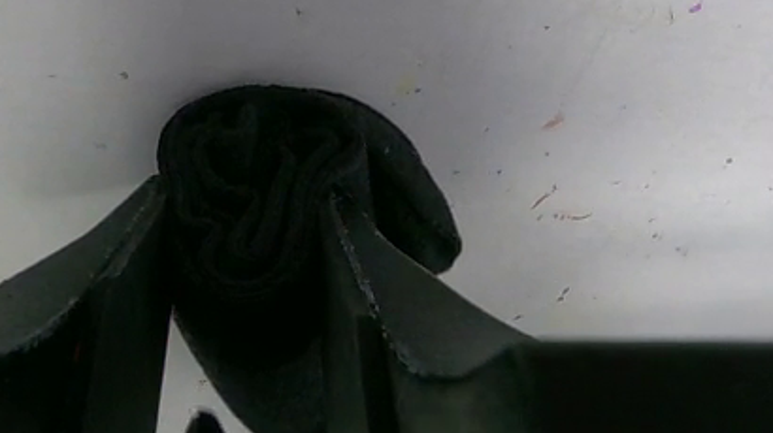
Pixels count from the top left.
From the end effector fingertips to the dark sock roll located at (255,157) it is 0.9 cm.
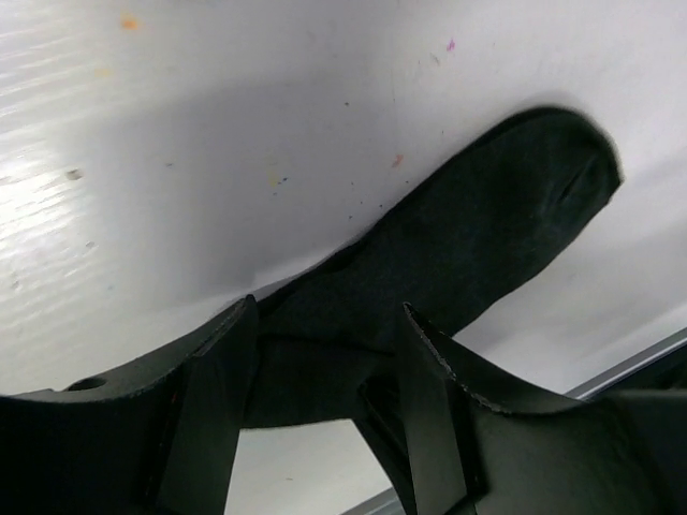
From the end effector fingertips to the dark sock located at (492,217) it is 8.4 cm.
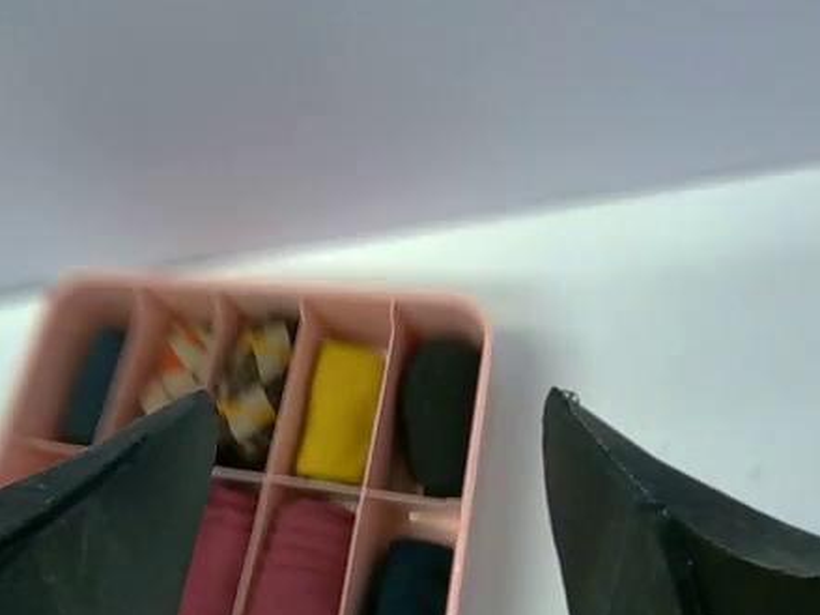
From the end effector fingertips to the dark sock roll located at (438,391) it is 26.9 cm.
